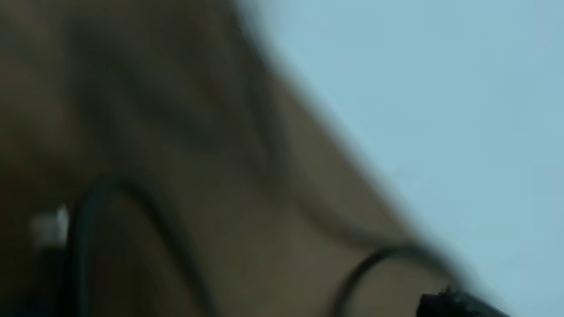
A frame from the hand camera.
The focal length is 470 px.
Of the spot at pixel (x=195, y=304) and the spot at pixel (x=486, y=187), which lies nearer to the camera? Reply in plain English.
=> I'd say the spot at pixel (x=195, y=304).
Measure the straight-line distance from the spot at pixel (x=284, y=64) to the spot at pixel (x=498, y=15). In metres, please. Reply in plain English.
=> Straight line: 0.120 m.
Distance between the spot at pixel (x=136, y=171) and the spot at pixel (x=64, y=20) please
In metres, please. Reply in plain English.
=> Approximately 0.079 m.
am i right that the spot at pixel (x=438, y=23) is further from camera than the spot at pixel (x=284, y=64)
=> No.
Work out how far the spot at pixel (x=498, y=15) is from the camera's viewpoint. In metres, please. Reply in plain English.
=> It's 0.215 m away.
Estimate the camera's range to the spot at pixel (x=64, y=20). In metres, please. Reply in plain English.
=> I'd estimate 0.213 m.
Please compute the straight-line distance between the spot at pixel (x=438, y=23) and the spot at pixel (x=195, y=304). In metres, please. Reply in plain English.
=> Around 0.178 m.
